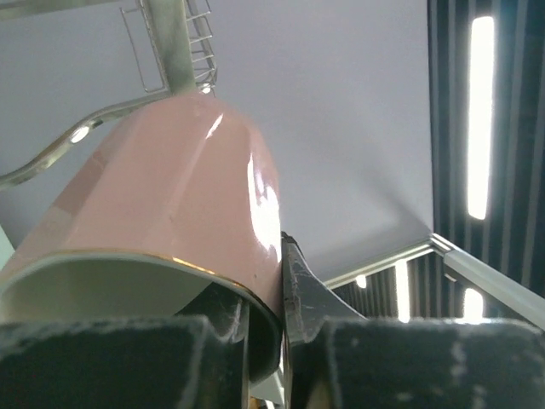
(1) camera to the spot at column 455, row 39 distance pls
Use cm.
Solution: 218.9cm.
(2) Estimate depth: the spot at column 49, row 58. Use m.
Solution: 0.621m.
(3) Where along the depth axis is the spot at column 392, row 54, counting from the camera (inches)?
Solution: 32.1in.
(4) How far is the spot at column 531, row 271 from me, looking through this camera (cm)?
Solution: 212.6cm.
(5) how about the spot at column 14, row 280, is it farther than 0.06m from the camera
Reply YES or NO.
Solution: YES.
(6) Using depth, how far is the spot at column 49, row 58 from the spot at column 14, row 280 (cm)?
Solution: 67.4cm.
